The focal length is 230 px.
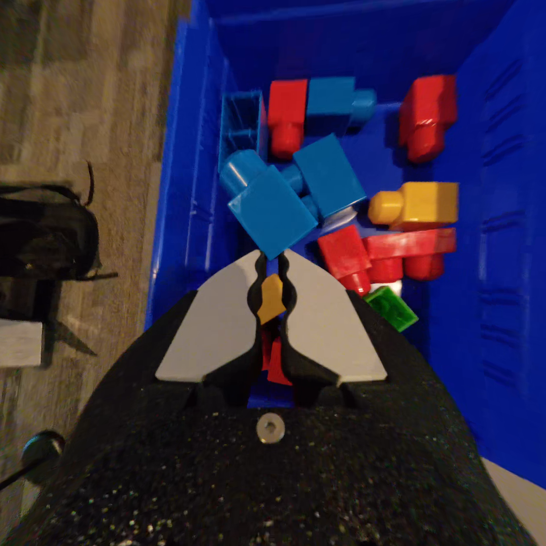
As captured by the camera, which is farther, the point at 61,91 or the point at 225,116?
the point at 61,91

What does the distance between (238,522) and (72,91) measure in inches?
76.35

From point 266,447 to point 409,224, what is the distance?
7.66 inches

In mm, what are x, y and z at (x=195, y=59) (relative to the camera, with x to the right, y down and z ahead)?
(-52, -143, 153)

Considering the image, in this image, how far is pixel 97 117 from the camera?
1.219 m

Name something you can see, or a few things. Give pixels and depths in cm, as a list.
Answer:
- blue one-stud block (272, 212): 11.9 cm
- black bag (44, 230): 102.2 cm
- blue bin (189, 177): 15.4 cm

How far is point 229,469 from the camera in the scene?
0.144ft

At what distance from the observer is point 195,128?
157 millimetres

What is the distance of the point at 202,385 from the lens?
62 mm

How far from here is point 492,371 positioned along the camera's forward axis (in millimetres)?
146

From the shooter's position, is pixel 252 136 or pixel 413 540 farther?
pixel 252 136

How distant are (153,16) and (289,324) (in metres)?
1.898

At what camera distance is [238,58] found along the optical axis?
18.8cm

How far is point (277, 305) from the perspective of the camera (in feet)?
0.611

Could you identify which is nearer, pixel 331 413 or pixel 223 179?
pixel 331 413

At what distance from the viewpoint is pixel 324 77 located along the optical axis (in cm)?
19.9

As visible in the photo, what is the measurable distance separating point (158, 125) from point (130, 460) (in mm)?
1467

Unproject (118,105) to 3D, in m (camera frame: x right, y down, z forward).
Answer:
(-0.814, -0.880, 1.204)
